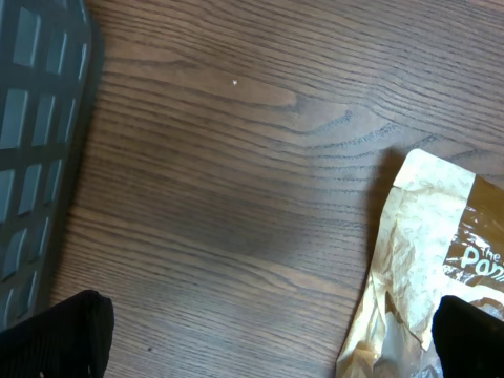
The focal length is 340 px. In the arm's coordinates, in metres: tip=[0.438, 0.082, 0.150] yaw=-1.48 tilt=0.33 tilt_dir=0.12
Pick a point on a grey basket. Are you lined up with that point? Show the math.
Grey basket: at (17, 47)
Where the gripper would land: (269, 209)
Offset right in the picture ≈ -0.103 m
Offset up in the picture ≈ 0.085 m
Picture right, in the arm's axes = (cos(yaw), sin(yaw)) = (cos(-1.48), sin(-1.48)) = (0.091, -0.996)
Picture up, in the arm's axes = (-sin(yaw), cos(yaw)) = (0.996, 0.091)
Move = offset right × picture right + offset up × picture up = -0.103 × (0.091, -0.996) + 0.085 × (0.996, 0.091) = (0.075, 0.110) m
Goal = tip + move = (0.438, 0.082) + (0.075, 0.110) = (0.513, 0.192) m
Length of the move = √(0.075² + 0.110²) = 0.133 m
Lined up (within 0.02 m)? 0.133 ≥ 0.02, so no
